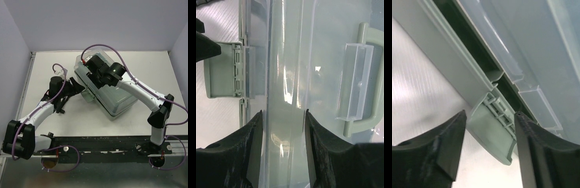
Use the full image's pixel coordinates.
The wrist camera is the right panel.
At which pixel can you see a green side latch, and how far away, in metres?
(493, 131), 0.196 metres

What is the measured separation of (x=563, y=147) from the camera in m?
0.062

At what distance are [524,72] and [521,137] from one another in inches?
2.81

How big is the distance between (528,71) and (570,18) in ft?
0.814

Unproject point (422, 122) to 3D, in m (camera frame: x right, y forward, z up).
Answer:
(-0.093, 0.233, -0.042)

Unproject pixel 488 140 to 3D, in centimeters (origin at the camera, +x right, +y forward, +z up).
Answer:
(0.4, 18.3, -5.6)

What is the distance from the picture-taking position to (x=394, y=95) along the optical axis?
21.3 centimetres

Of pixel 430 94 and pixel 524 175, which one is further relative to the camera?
pixel 430 94

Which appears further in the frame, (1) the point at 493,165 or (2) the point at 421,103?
(1) the point at 493,165

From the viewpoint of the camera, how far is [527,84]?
0.165 m

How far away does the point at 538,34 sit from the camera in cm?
12.7

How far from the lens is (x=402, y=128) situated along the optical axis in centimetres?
21.6

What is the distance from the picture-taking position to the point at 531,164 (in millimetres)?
82

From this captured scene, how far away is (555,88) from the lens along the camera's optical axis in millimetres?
154

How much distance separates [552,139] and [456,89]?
21.1 centimetres

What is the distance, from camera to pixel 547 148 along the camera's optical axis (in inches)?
2.31

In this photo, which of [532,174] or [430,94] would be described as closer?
[532,174]

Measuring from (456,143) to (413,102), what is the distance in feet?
0.457
